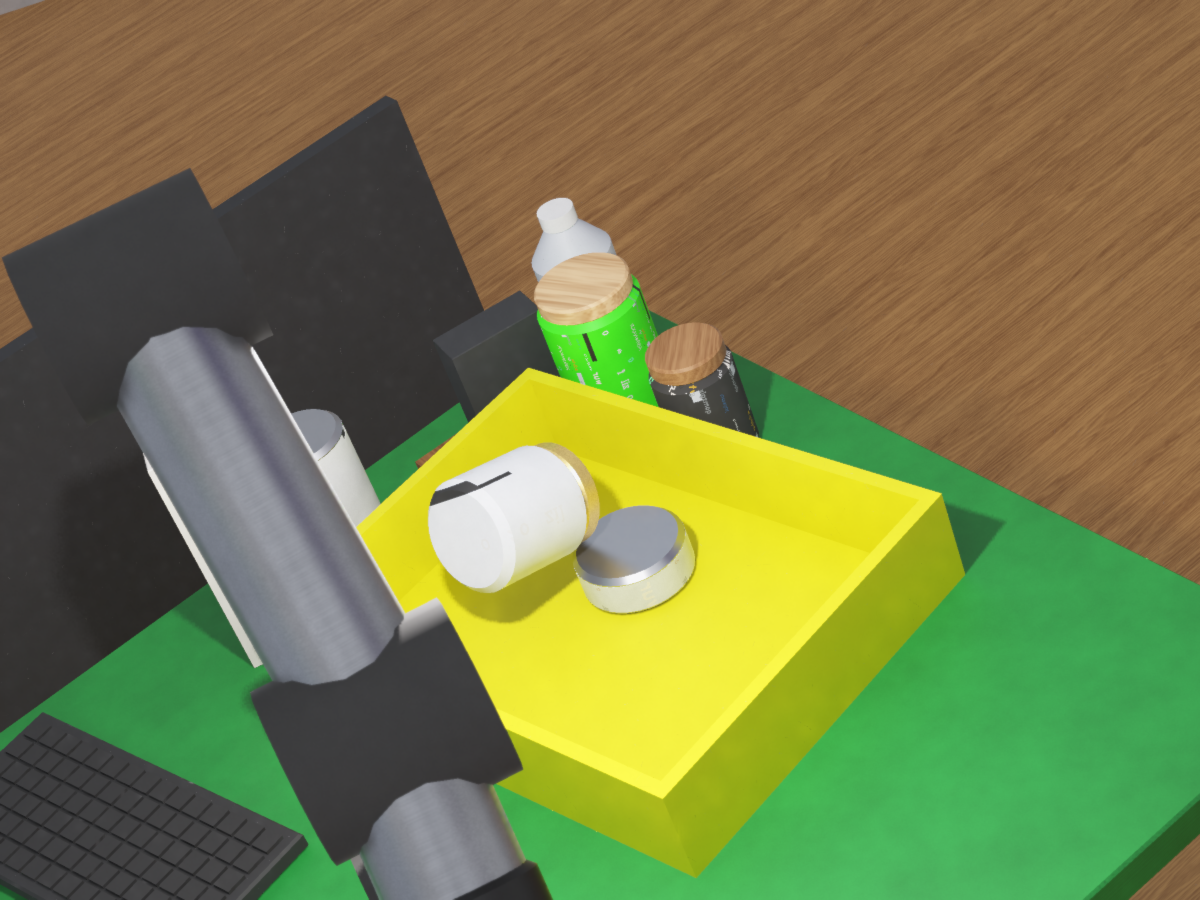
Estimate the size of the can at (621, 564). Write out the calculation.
Physical span ≈ 8.4 cm
Endpoints: (580, 582), (687, 536)
Span in the image = √((687 - 580)² + (582 - 536)²) = 116 px
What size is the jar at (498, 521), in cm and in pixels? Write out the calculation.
Physical span ≈ 12.3 cm
Endpoints: (436, 553), (591, 476)
Span in the image = √((591 - 436)² + (553 - 476)²) = 173 px
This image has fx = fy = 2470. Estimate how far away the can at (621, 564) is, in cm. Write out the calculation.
Distance from the camera = focal length · physical span / span in the image = 2470 · 8.4 / 116 = 178.9 cm
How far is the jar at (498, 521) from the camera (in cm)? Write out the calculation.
Distance from the camera = focal length · physical span / span in the image = 2470 · 12.3 / 173 = 175.6 cm
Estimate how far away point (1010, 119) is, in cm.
361.0
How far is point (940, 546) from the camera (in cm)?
166.9
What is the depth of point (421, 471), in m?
1.857
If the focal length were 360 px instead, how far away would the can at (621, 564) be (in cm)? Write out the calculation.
Distance from the camera = focal length · physical span / span in the image = 360 · 8.4 / 116 = 26.1 cm
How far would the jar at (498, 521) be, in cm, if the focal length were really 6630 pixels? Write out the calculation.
Distance from the camera = focal length · physical span / span in the image = 6630 · 12.3 / 173 = 471.4 cm
